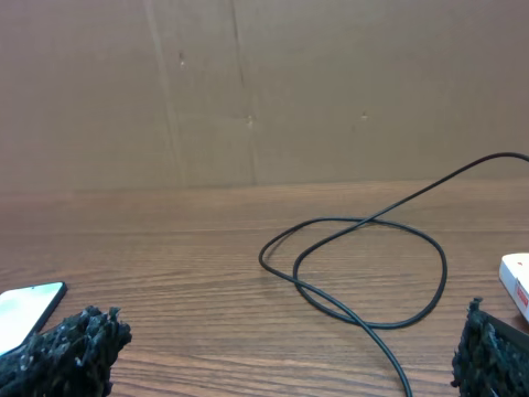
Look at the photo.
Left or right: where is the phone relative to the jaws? It's left for the phone.
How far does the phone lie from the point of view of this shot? Close to 0.379 meters.
